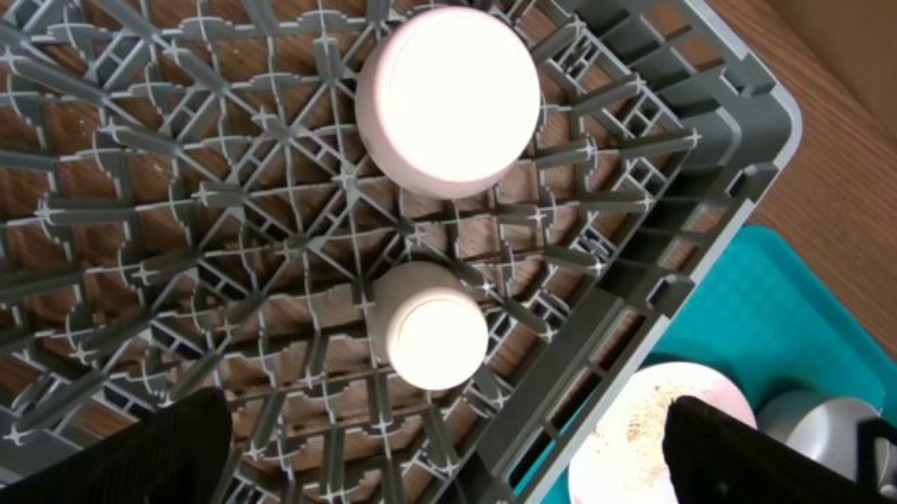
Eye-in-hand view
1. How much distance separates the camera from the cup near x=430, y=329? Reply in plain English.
I'd estimate 24.2 centimeters.
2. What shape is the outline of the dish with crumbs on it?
Round, like a circle
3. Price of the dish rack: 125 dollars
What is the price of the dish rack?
The dish rack costs 125 dollars.
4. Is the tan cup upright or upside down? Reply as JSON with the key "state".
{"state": "upside down"}
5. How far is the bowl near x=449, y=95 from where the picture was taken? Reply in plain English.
Close to 25.4 centimeters.
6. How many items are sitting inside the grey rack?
There are two items in the grey rack.
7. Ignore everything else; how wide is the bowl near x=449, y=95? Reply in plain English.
The bowl near x=449, y=95: about 11.0 centimeters.
